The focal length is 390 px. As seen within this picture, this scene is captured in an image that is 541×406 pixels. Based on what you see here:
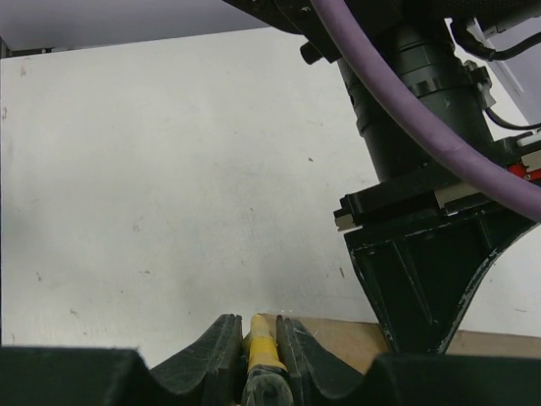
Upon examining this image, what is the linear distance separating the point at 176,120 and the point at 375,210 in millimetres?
361

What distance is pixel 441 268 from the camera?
0.593 feet

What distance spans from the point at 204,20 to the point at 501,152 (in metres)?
0.58

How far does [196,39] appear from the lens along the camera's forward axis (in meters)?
0.55

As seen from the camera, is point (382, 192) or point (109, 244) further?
point (109, 244)

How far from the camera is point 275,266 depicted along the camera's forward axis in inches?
16.19

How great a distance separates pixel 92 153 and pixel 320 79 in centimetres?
31.5

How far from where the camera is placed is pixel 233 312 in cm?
38.4

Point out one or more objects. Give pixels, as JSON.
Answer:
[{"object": "small yellow utility knife", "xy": [262, 346]}]

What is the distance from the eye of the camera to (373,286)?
0.20 metres

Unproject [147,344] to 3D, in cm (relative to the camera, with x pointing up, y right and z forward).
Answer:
(-13.5, -11.7, 36.0)

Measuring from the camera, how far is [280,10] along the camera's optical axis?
0.528 ft

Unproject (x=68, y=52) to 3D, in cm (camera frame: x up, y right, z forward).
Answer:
(20.5, -27.6, 51.7)

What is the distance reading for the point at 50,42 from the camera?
58.3cm

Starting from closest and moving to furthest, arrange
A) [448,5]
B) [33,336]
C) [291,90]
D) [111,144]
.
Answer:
1. [448,5]
2. [33,336]
3. [111,144]
4. [291,90]

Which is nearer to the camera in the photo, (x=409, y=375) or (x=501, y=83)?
(x=409, y=375)

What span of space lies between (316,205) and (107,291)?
24.3 cm

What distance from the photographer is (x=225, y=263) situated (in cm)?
40.6
